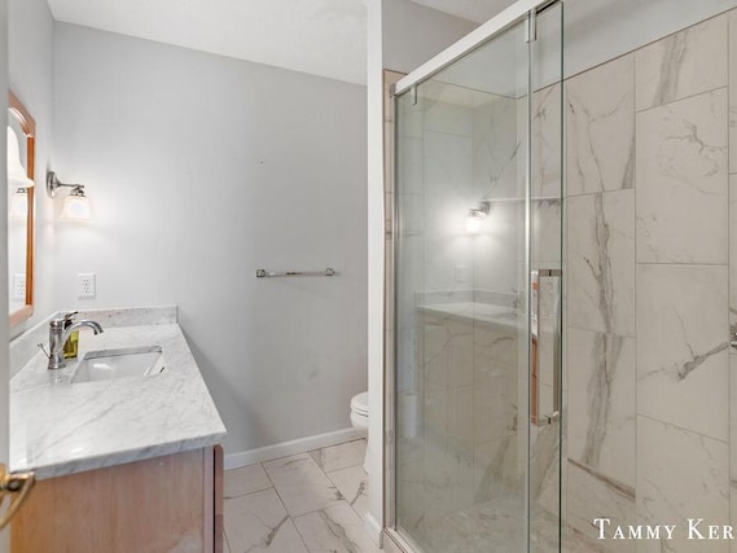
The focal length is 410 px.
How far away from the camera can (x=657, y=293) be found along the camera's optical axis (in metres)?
1.52

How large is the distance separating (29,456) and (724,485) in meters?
1.94

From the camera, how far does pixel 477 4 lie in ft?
6.20

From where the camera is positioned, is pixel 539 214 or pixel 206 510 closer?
pixel 206 510

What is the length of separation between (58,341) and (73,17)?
1.64m

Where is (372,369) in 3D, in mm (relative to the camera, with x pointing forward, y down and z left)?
(1886, 431, -17)

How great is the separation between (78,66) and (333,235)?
5.34ft

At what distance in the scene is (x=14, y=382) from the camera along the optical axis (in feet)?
4.20

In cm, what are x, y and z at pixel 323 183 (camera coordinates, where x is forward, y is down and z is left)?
(268, -62, 30)

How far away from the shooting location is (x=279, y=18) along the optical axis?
6.65 ft

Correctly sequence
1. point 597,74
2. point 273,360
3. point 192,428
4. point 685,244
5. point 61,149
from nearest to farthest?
point 192,428, point 685,244, point 597,74, point 61,149, point 273,360

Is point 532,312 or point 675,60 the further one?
point 675,60

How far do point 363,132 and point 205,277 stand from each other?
1424 mm

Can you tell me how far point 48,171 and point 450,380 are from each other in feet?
6.74

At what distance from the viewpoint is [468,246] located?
1506 mm

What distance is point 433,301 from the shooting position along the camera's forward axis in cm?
171

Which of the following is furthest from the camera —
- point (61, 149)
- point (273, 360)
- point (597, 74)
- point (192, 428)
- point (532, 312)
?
point (273, 360)

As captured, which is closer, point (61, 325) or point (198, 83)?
point (61, 325)

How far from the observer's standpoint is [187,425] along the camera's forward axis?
38.7 inches

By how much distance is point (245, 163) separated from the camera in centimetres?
245

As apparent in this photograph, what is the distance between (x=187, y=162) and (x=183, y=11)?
29.1 inches

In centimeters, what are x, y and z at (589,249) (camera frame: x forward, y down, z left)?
(175, -12, -94)

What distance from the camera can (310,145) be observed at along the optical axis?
2633 millimetres
